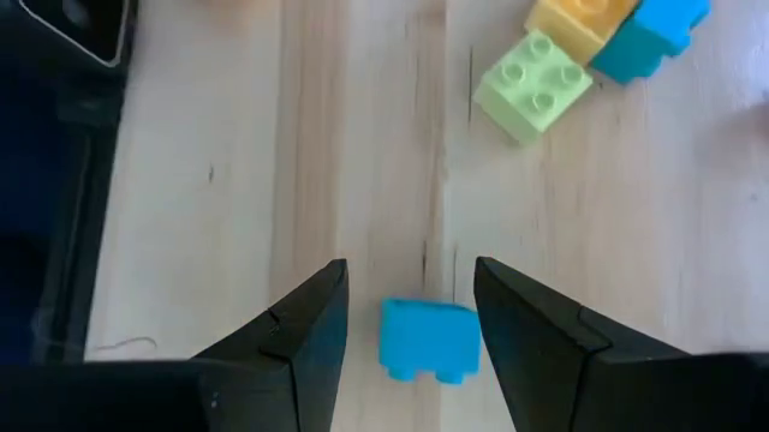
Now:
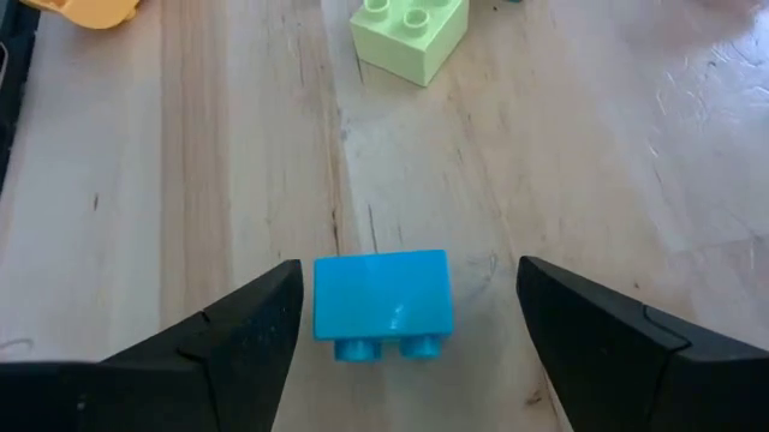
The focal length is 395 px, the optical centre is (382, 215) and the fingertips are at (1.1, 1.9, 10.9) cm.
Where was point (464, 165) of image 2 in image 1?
[538, 231]
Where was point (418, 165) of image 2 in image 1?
[502, 220]
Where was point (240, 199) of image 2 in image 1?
[347, 208]
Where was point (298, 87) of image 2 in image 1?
[411, 108]
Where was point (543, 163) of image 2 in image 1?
[599, 245]
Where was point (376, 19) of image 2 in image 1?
[506, 84]
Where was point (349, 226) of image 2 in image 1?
[436, 258]
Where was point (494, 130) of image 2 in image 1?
[570, 206]
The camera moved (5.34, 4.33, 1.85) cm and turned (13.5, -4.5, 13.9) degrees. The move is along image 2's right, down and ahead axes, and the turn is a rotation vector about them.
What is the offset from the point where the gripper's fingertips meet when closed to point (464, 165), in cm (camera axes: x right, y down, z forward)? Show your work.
Same point in image 1: (538, 231)
Lens distortion: small
Corrected for the turn = (538, 231) rotated by (-13.5, 4.5, -13.9) degrees = (591, 283)
Disparity in x = 591 - 464 = 127 px
Pixels from centre = 591 - 382 = 209 px
Depth = (focal length * move right - pixels from centre * move ahead) / disparity = (395 * 5.34 - 209 * 1.85) / 127 = (2109.3 - 386.65) / 127 = 1722.65 / 127 = 13.6 cm
Right of the camera = (x - centre x) * depth / focal length = (464 - 382) * 13.6 / 395 = 2.8 cm
Down from the camera = (y - centre y) * depth / focal length = (165 - 215) * 13.6 / 395 = -1.7 cm
Offset = (right, down, depth) - fingertips = (2.8, -1.7, 13.6) - (1.1, 1.9, 10.9) = (1.7, -3.6, 2.7) cm
Is that point where the fingertips would close? no
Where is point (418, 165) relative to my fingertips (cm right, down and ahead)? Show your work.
Same point in image 1: (502, 220)
Lens distortion: small
Corrected for the turn = (502, 220) rotated by (-13.5, 4.5, -13.9) degrees = (549, 281)
Disparity in x = 549 - 418 = 131 px
Pixels from centre = 549 - 382 = 167 px
Depth = (focal length * move right - pixels from centre * move ahead) / disparity = (395 * 5.34 - 167 * 1.85) / 131 = (2109.3 - 308.95) / 131 = 1800.35 / 131 = 13.7 cm
Right of the camera = (x - centre x) * depth / focal length = (418 - 382) * 13.7 / 395 = 1.2 cm
Down from the camera = (y - centre y) * depth / focal length = (165 - 215) * 13.7 / 395 = -1.7 cm
Offset = (right, down, depth) - fingertips = (1.2, -1.7, 13.7) - (1.1, 1.9, 10.9) = (0.1, -3.6, 2.8) cm
Is that point where the fingertips would close? no
